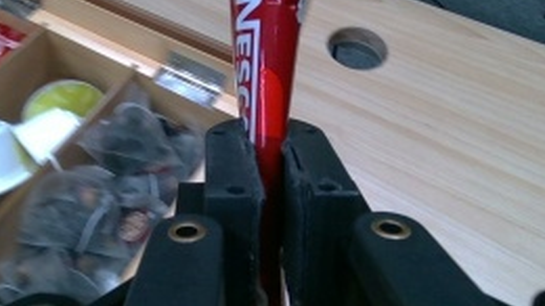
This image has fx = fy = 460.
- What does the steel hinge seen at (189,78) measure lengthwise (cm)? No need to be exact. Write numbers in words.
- four centimetres
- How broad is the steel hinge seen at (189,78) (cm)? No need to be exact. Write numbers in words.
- two centimetres
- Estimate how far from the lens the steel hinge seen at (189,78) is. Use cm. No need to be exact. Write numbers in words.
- twenty-six centimetres
